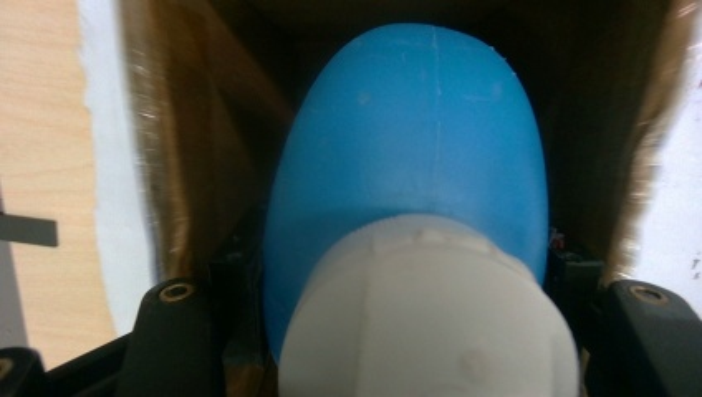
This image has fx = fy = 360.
The white cap seen at column 431, row 315 sits 0.056 m from the camera.
The blue bottle seen at column 414, row 141 appears at a camera distance of 0.078 m.
The difference in camera distance, pixel column 19, row 81 minus pixel column 363, row 161, is 0.147 m.
Pixel column 50, row 42 is at a depth of 0.220 m.
